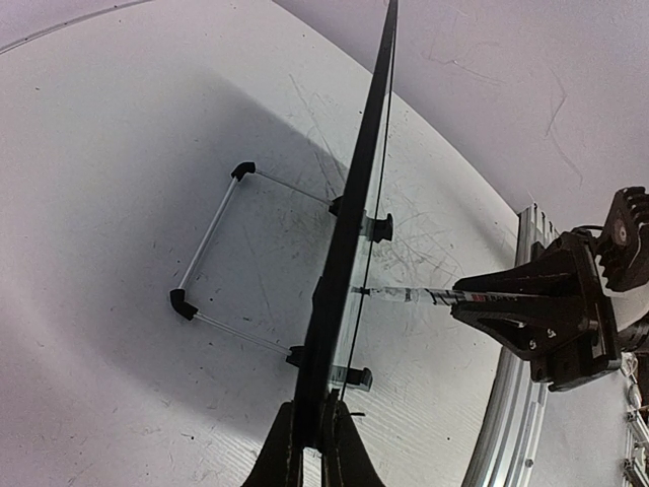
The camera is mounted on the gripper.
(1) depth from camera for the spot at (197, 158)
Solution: Looks like 31.3cm.
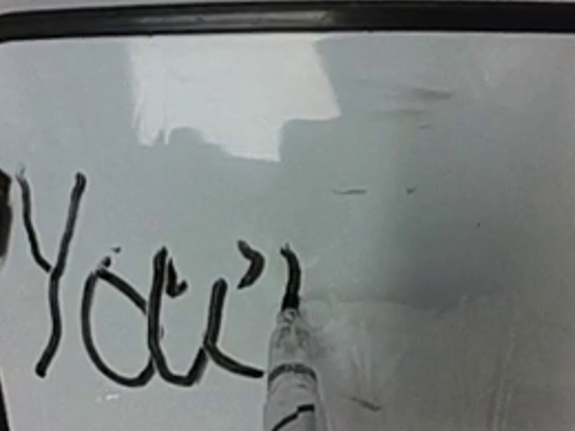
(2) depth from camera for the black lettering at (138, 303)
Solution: Looks like 15.5cm.
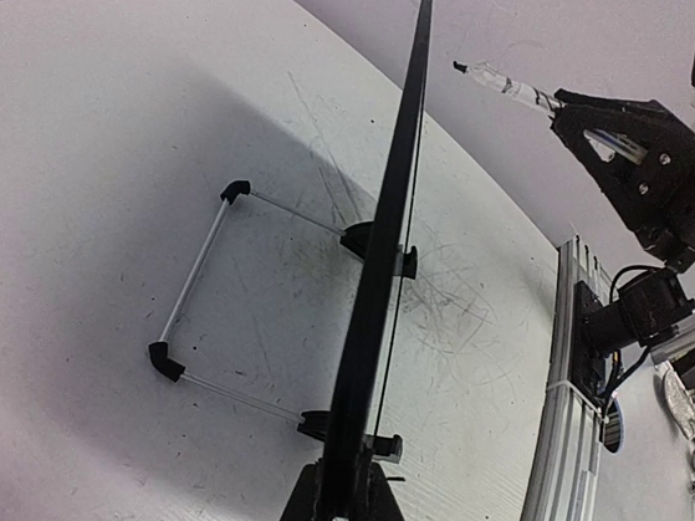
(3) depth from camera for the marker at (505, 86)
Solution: Looks like 19.0cm.
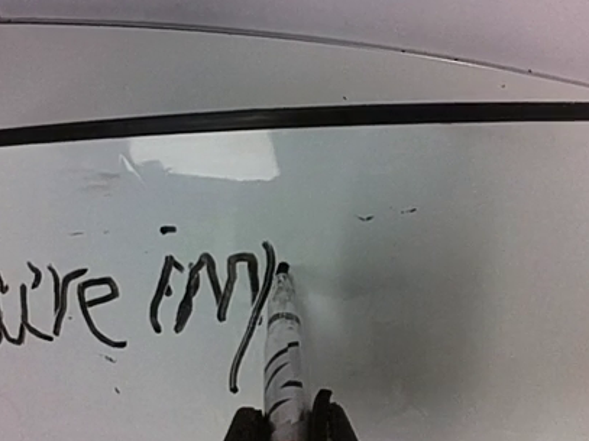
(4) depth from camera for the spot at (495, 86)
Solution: Looks like 47.8cm.
